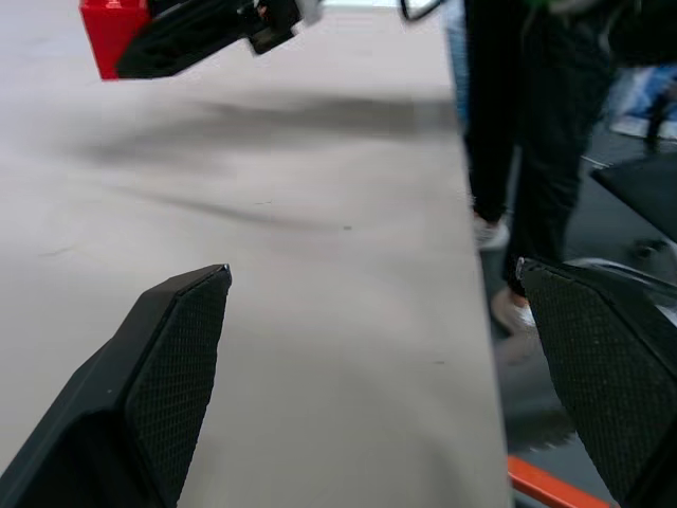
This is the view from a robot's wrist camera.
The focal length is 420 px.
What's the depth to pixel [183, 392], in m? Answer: Measured from the camera, pixel [183, 392] is 0.072 metres away.
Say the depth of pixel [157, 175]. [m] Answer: From the viewpoint of this photo, pixel [157, 175] is 0.243 metres away.
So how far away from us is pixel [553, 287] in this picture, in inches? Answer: Pixel [553, 287] lies at roughly 3.5 inches from the camera.
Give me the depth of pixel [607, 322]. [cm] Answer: In camera coordinates, pixel [607, 322] has a depth of 7.0 centimetres.
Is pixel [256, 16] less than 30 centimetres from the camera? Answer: Yes.
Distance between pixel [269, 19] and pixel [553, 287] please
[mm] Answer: The straight-line distance between pixel [269, 19] and pixel [553, 287] is 209 millimetres.
